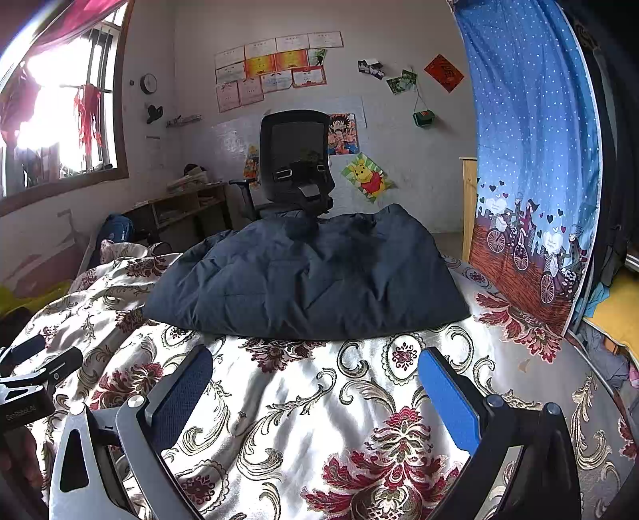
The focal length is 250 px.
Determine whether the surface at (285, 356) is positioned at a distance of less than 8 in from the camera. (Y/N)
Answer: N
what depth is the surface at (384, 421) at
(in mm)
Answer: Relative to the camera, the surface at (384, 421) sits at a depth of 229 mm.
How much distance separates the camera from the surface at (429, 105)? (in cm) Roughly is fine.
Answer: The distance between the lens and the surface at (429, 105) is 158 cm.
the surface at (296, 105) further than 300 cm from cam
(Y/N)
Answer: N
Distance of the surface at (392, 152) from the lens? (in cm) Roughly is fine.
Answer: Looking through the camera, the surface at (392, 152) is about 180 cm away.
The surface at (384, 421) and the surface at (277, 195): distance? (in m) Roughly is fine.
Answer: A straight line from the surface at (384, 421) to the surface at (277, 195) would be 1.12 m long.
